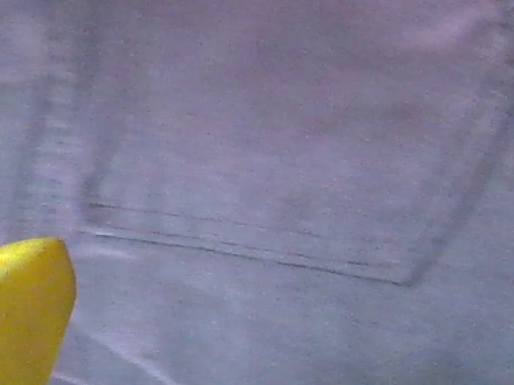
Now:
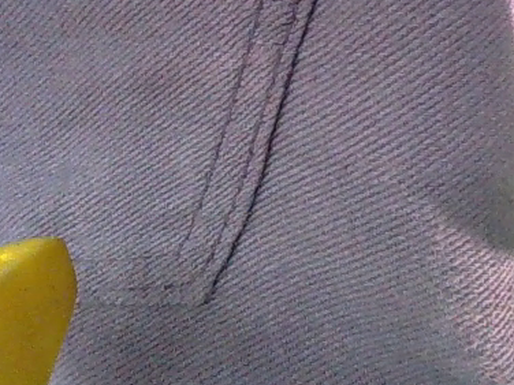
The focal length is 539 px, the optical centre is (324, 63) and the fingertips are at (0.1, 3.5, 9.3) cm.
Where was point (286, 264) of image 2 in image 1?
[481, 262]
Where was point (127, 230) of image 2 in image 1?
[357, 217]
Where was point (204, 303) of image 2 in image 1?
[408, 282]
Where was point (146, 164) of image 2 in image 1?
[382, 170]
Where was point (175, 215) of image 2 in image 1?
[396, 211]
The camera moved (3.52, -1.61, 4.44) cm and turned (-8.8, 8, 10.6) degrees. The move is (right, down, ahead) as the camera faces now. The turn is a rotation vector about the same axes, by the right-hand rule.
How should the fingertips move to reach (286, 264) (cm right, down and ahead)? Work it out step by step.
Match in image 1: (481, 262)
Lens distortion: small
With the camera's turn undone = (481, 262) rotated by (8.8, -8, -10.6) degrees = (422, 145)
Shift in x = 422 - 286 = 136 px
Pixels from centre = 422 - 324 = 98 px
Depth = (focal length · move right - pixels from centre · move ahead) / shift = (539 · 3.52 - 98 · 4.44) / 136 = (1897.28 - 435.12) / 136 = 1462.16 / 136 = 10.8 cm
Right of the camera = (x - centre x) · depth / focal length = (286 - 324) · 10.8 / 539 = -0.8 cm
Down from the camera = (y - centre y) · depth / focal length = (264 - 63) · 10.8 / 539 = 4.0 cm
From the fingertips = (right, down, depth) - fingertips = (-0.8, 4.0, 10.8) - (0.1, 3.5, 9.3) = (-0.9, 0.5, 1.5) cm
Between the fingers? maybe
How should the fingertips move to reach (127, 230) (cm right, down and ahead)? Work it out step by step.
Match in image 1: (357, 217)
Lens distortion: small
With the camera's turn undone = (357, 217) rotated by (8.8, -8, -10.6) degrees = (301, 129)
Shift in x = 301 - 127 = 174 px
Pixels from centre = 301 - 324 = -23 px
Depth = (focal length · move right - pixels from centre · move ahead) / shift = (539 · 3.52 - (-23) · 4.44) / 174 = (1897.28 - (-102.12)) / 174 = 1999.4 / 174 = 11.5 cm
Right of the camera = (x - centre x) · depth / focal length = (127 - 324) · 11.5 / 539 = -4.2 cm
Down from the camera = (y - centre y) · depth / focal length = (230 - 63) · 11.5 / 539 = 3.6 cm
From the fingertips = (right, down, depth) - fingertips = (-4.2, 3.6, 11.5) - (0.1, 3.5, 9.3) = (-4.3, 0.1, 2.2) cm
Between the fingers? no
